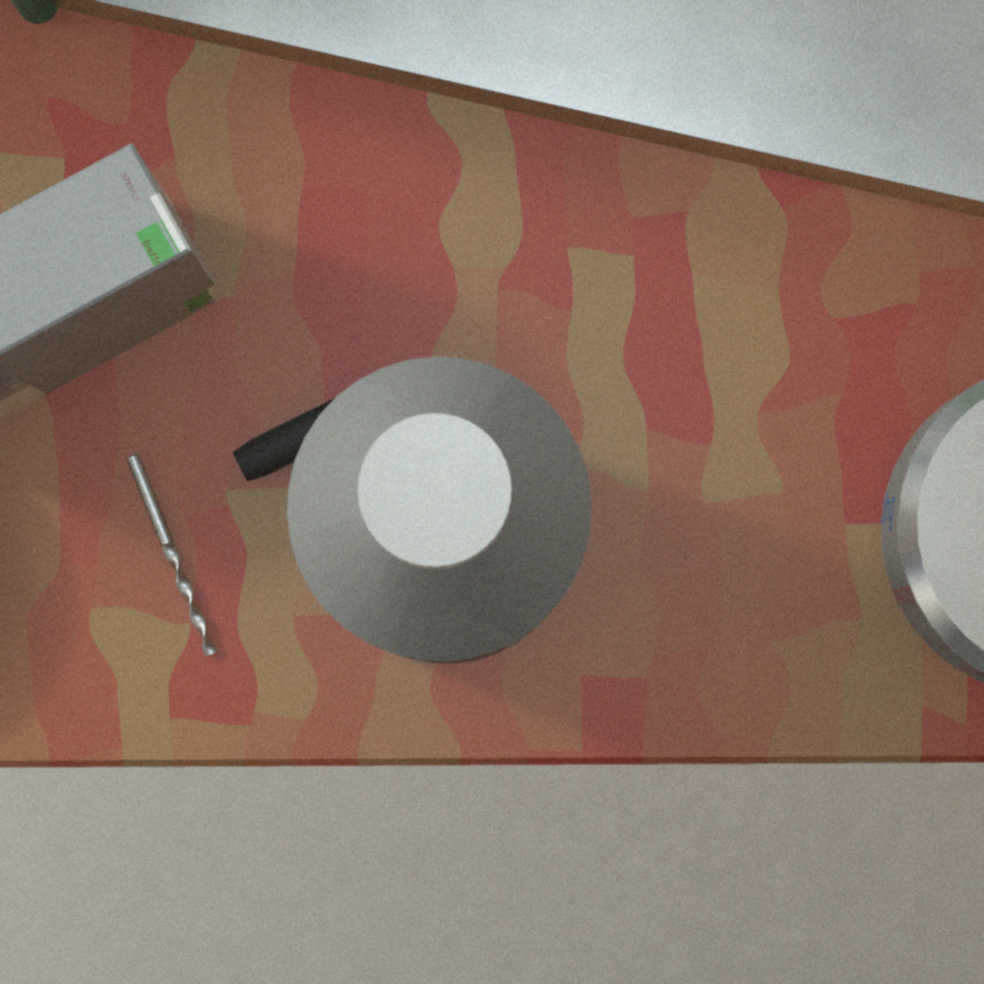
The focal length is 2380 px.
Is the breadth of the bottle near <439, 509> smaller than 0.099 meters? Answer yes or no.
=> yes
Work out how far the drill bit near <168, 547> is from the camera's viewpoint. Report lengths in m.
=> around 0.627 meters
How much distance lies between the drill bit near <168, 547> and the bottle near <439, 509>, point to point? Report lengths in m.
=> around 0.179 meters
